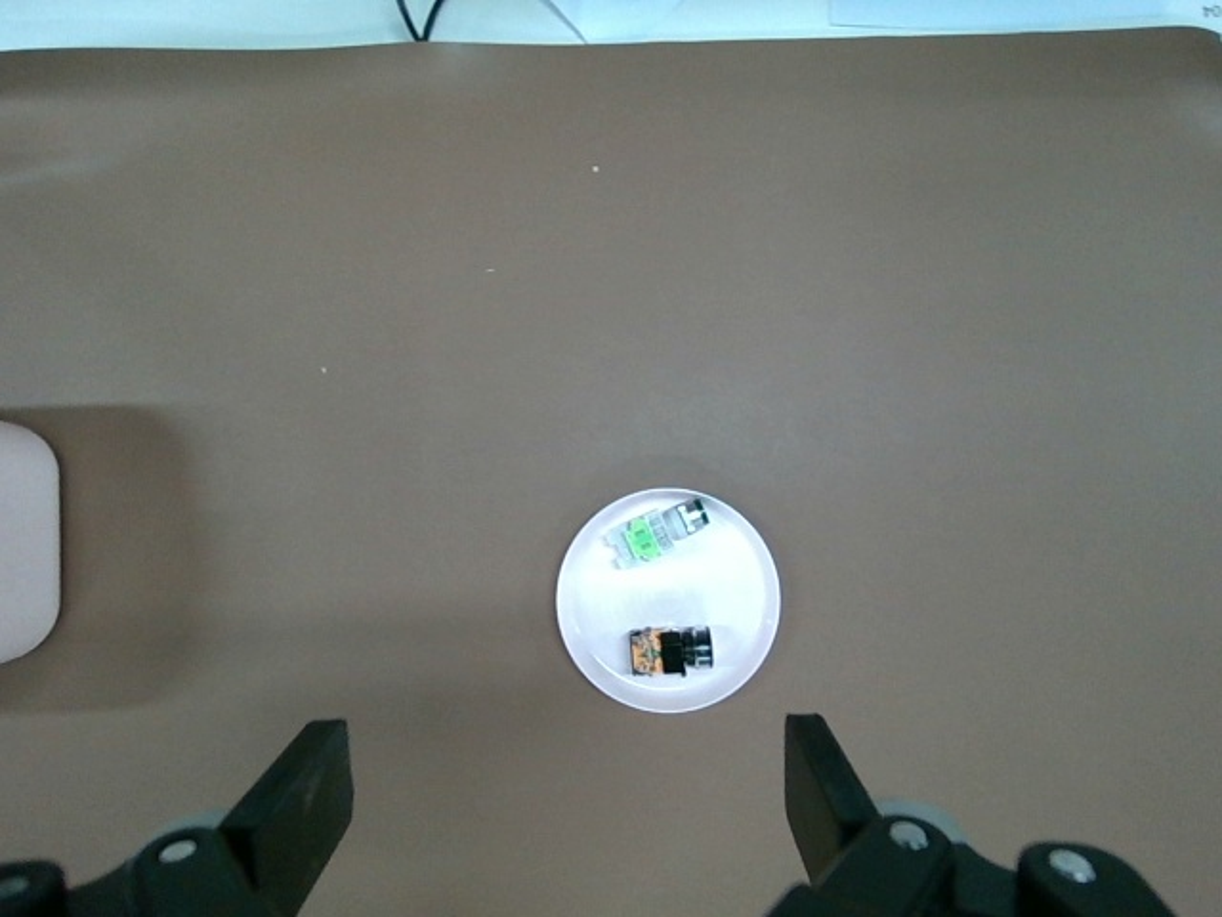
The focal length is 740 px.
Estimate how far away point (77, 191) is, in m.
0.643
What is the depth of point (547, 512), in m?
0.630
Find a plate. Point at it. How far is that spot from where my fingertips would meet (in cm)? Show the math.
Where the fingertips would meet: pixel (566, 730), depth ≈ 16.4 cm
Plate: pixel (715, 583), depth ≈ 62.5 cm
Ahead = object depth - fingertip depth = 62.5 - 16.4 = 46.1 cm
Right of the fingertips ≈ 9.5 cm
Down from the fingertips ≈ 4.3 cm
Straight-line distance = √(ahead² + right² + down²) = √(46.1² + 9.5² + 4.3²) = 47.3 cm
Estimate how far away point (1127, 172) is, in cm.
64.6
